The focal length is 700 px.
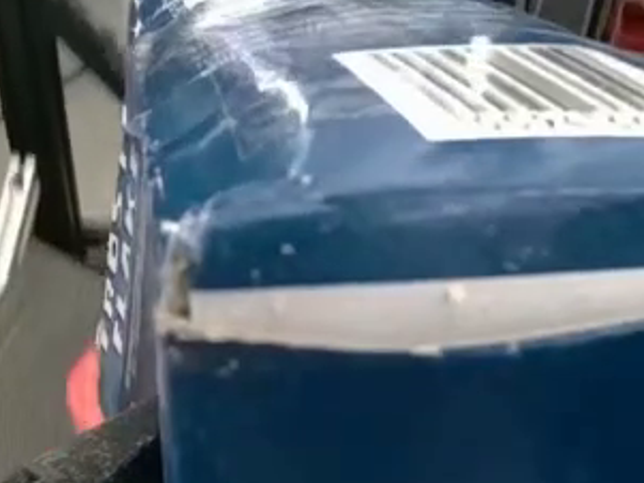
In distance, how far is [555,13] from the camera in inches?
21.45

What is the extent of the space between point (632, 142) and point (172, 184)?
4.3 cm

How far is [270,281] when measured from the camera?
56 mm

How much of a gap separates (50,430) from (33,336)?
0.085m

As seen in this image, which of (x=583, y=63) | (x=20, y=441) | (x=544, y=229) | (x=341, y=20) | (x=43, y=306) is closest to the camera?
(x=544, y=229)

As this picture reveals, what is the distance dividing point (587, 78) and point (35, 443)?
0.431 meters

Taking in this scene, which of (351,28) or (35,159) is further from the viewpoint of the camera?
(35,159)

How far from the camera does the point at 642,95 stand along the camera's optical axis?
2.88 inches

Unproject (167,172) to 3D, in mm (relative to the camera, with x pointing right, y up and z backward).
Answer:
(-15, 7, -67)

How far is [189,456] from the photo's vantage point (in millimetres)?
61

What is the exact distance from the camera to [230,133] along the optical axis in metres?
0.070

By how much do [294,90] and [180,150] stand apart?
15 mm

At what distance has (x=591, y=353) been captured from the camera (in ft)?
0.182

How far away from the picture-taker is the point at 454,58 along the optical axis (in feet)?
0.280

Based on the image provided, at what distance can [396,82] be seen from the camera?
7.8 cm

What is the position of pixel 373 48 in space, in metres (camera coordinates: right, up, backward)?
(0.007, 0.025, -0.091)

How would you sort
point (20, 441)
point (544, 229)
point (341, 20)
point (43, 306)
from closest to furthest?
point (544, 229) < point (341, 20) < point (20, 441) < point (43, 306)

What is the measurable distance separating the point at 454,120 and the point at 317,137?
0.54 inches

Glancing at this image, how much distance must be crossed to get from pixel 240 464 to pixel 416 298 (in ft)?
0.072

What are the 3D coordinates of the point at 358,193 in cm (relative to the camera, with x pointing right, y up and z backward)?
(0.3, 0.4, -5.6)

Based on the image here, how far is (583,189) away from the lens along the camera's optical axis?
0.057m

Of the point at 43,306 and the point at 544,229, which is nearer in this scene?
the point at 544,229

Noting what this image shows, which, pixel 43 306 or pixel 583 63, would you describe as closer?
pixel 583 63
